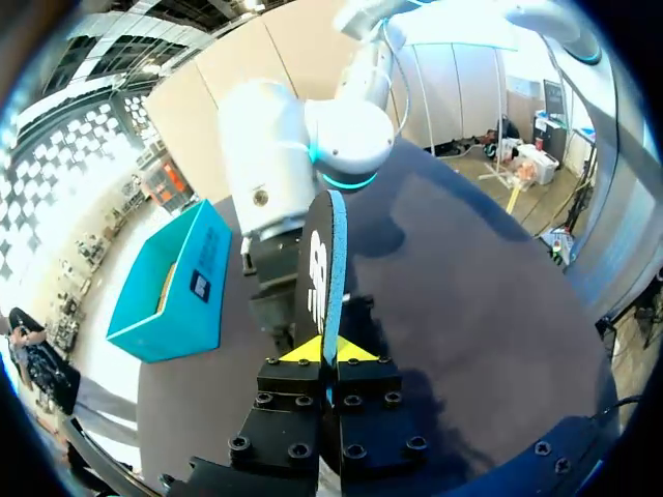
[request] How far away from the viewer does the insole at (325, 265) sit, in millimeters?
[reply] 99 millimeters from the camera.
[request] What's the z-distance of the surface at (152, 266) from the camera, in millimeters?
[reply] Somewhere near 531 millimeters.
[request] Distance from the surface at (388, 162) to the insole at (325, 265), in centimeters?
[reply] 60 centimeters
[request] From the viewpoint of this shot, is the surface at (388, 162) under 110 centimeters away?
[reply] Yes.
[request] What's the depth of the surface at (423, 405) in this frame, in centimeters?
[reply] The depth is 21 centimeters.
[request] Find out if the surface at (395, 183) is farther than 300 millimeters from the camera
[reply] Yes.
